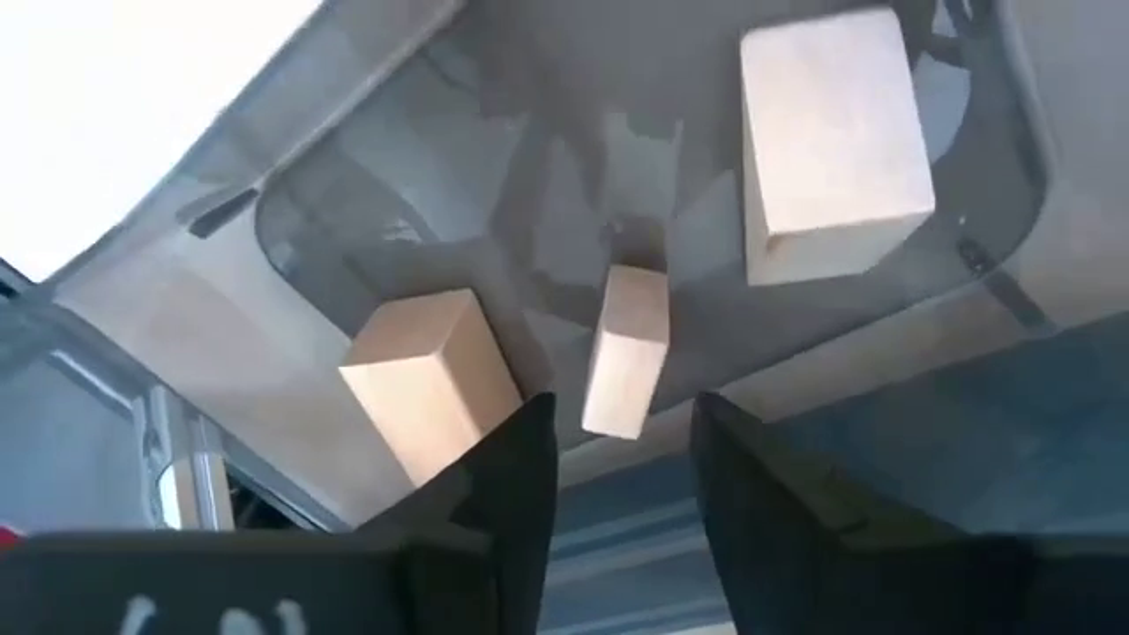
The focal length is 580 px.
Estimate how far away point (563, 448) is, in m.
0.191
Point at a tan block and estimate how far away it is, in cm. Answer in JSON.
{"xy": [632, 334], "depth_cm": 11.8}
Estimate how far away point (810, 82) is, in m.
0.101
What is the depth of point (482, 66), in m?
0.120
